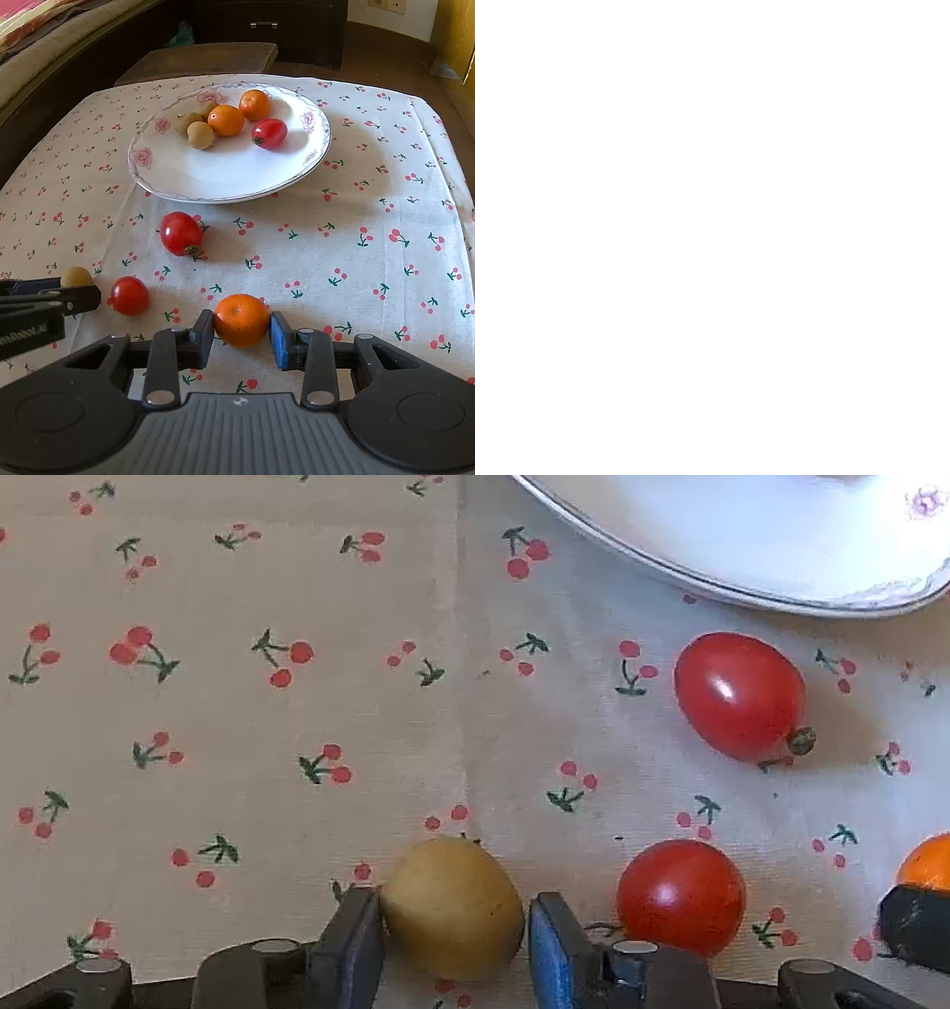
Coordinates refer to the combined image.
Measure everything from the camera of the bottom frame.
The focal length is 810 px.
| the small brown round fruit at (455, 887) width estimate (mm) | 29 |
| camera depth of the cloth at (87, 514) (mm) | 216 |
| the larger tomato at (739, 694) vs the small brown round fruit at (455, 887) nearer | small brown round fruit |
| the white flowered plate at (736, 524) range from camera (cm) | 24 |
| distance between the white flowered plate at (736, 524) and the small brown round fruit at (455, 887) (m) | 0.16 |
